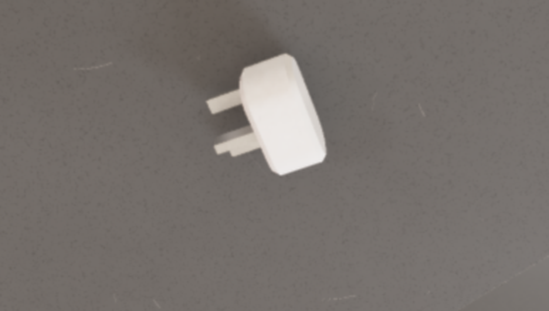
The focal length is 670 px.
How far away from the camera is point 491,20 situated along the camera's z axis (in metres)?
0.273

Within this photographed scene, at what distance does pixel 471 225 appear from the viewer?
0.321 metres

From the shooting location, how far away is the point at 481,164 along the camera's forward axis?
1.000 feet

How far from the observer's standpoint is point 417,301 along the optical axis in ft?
1.126

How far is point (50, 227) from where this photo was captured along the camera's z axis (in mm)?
324

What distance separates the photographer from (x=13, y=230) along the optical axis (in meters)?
0.325

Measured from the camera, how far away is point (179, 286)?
0.340 m
